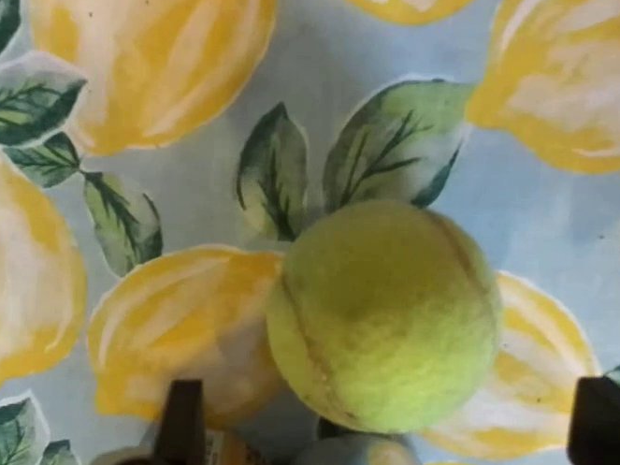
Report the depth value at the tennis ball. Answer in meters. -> The depth is 0.164m.
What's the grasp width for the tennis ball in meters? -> It's about 0.058m across.
